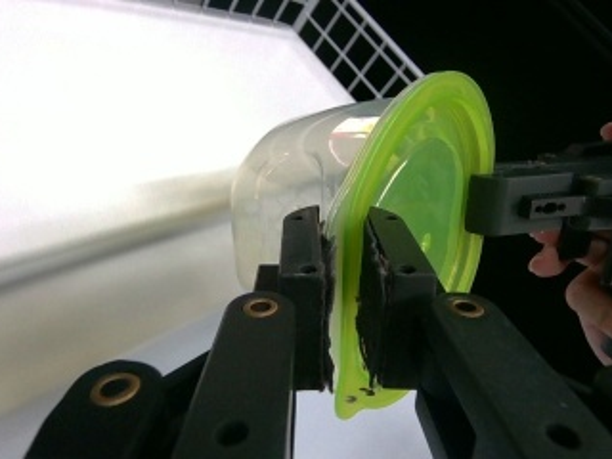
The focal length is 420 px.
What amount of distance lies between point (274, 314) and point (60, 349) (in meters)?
0.285

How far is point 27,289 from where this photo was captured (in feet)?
0.970

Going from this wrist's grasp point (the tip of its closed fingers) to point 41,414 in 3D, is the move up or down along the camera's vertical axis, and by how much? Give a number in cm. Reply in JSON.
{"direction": "down", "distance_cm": 11.7}

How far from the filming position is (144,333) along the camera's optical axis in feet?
1.077

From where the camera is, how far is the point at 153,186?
418mm

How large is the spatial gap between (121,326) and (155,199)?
0.137 metres

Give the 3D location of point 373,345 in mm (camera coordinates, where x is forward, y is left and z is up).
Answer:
(85, -14, -24)

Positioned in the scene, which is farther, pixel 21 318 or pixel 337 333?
pixel 21 318

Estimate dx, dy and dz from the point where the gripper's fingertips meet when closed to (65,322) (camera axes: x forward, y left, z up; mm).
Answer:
(186, 185, -62)

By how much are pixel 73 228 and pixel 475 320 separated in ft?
1.161

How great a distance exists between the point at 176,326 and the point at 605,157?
1.034ft

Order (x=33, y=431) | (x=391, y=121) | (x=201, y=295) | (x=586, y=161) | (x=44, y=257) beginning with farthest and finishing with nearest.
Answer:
(x=201, y=295) > (x=44, y=257) > (x=33, y=431) > (x=586, y=161) > (x=391, y=121)

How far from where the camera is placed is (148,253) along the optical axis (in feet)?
1.216

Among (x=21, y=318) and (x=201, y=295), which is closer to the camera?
(x=21, y=318)

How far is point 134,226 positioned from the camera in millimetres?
377

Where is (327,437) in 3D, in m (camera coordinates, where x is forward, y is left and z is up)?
(0.383, -0.020, -0.193)

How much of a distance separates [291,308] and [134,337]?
0.964 feet

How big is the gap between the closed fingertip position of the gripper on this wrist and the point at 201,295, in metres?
0.290

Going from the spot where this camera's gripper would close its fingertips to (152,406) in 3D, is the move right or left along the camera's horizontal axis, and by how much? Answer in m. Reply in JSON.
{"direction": "left", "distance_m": 0.028}

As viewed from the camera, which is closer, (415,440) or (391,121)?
(391,121)

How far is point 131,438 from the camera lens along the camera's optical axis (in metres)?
0.047

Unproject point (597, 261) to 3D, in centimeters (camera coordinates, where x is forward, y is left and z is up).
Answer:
(21.0, -14.7, -1.6)

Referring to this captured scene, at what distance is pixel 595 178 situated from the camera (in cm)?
15.8

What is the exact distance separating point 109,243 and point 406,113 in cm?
31.6

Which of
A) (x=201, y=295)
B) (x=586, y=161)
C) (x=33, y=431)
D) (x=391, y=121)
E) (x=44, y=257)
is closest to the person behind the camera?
(x=391, y=121)

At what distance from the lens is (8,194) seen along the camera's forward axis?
328 mm

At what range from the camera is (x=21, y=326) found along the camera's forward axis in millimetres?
281
